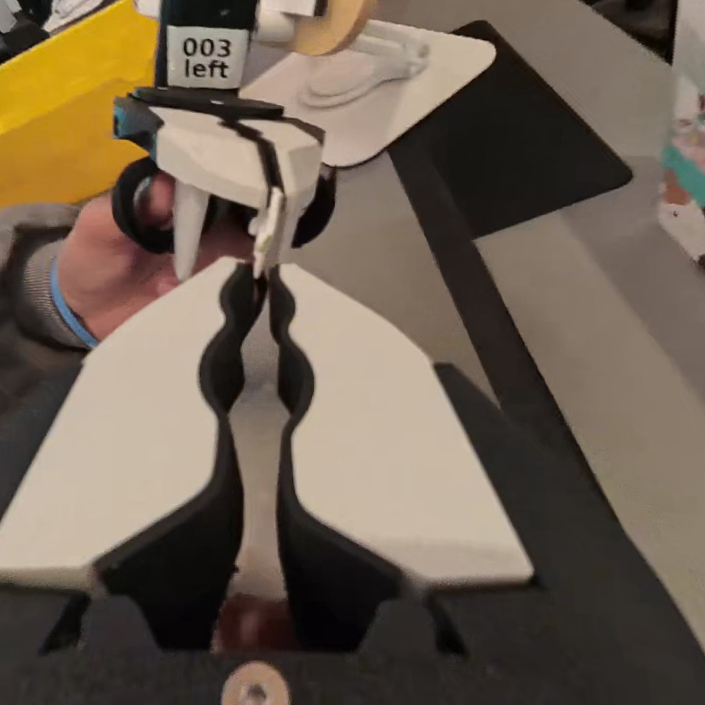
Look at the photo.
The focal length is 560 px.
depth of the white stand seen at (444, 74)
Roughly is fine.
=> ~46 cm
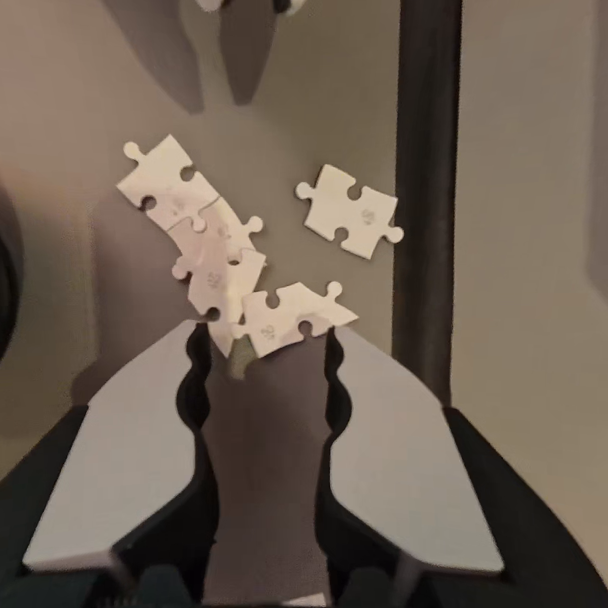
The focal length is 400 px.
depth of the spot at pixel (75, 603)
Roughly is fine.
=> ~5 cm
